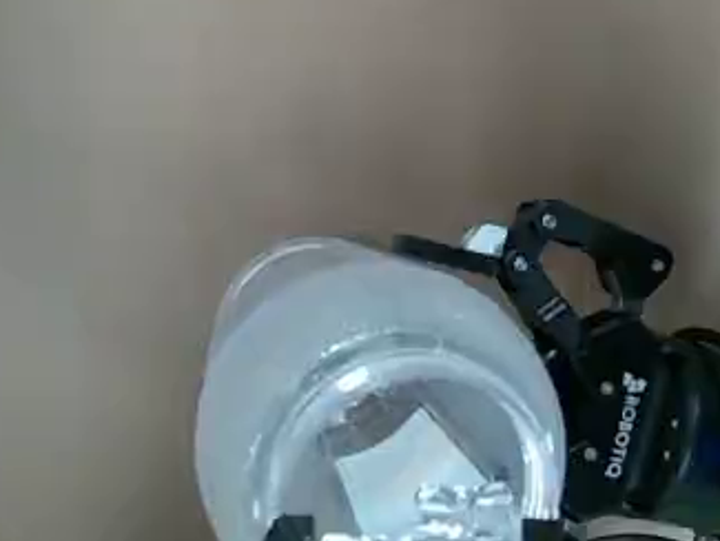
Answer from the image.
1. how far away is the spot at pixel (667,386) from the spot at pixel (286,211)
Answer in cm.
18.8 centimetres
2. In the actual world, the spot at pixel (109,346) is how far from the spot at pixel (357,375)? Answer in cm.
That's roughly 22.0 centimetres.
3. What is the distance between the camera and the spot at pixel (286,211)? Answer in cm.
40.3 centimetres or so.
4. Checking: how far is the spot at pixel (667,386) from my camera right now? Answer in cm.
Roughly 31.0 centimetres.
